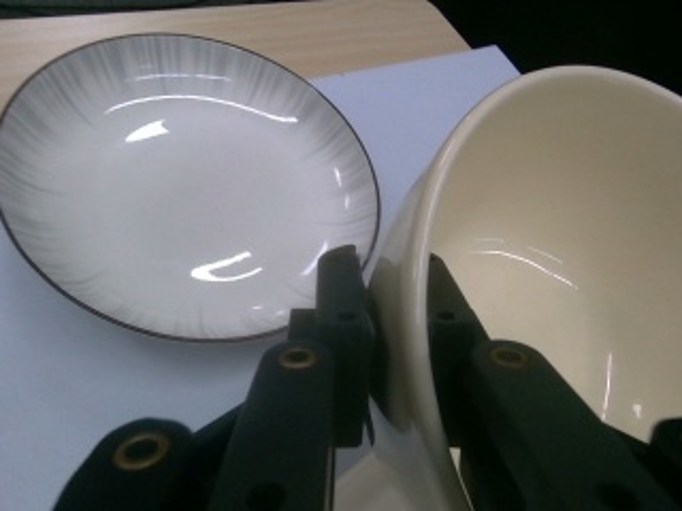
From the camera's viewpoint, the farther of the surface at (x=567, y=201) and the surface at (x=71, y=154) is the surface at (x=71, y=154).
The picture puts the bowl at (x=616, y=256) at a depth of 13.0 cm.
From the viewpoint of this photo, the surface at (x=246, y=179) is 25.9 cm away.
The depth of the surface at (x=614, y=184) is 12.1 cm.
